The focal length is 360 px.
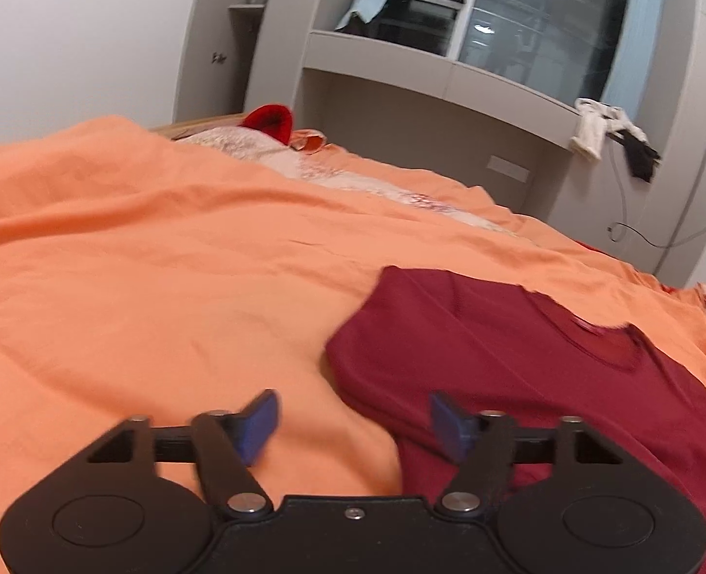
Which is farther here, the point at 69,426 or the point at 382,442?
the point at 382,442

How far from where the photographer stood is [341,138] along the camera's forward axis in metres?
2.154

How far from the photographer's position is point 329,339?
243mm

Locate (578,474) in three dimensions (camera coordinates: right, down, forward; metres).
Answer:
(0.049, 0.040, 0.060)

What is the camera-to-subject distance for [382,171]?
104.7 cm

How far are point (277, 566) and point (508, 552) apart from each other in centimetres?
3.9

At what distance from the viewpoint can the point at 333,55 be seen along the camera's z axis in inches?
58.99

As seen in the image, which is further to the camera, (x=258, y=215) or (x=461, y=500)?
(x=258, y=215)

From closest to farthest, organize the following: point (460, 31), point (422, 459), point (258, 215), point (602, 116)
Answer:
point (422, 459) < point (258, 215) < point (602, 116) < point (460, 31)

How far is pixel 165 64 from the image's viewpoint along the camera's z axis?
1344 mm

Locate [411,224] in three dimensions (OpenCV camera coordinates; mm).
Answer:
(73, -80, 455)

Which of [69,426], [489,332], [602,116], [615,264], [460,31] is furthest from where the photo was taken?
[460,31]

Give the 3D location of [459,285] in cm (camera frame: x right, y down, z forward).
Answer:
(10.7, -0.2, 36.0)

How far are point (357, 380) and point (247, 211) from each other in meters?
0.249

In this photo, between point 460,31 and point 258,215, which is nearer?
point 258,215

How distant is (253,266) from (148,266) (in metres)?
0.090

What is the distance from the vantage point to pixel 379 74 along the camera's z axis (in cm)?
149.6

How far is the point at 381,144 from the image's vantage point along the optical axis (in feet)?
6.955

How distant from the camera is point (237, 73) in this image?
1860 mm

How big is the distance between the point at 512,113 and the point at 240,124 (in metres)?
1.170

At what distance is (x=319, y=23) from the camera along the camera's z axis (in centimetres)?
148.4

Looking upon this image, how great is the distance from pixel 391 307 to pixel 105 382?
0.689 ft

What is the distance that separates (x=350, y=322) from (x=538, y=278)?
1.024 ft
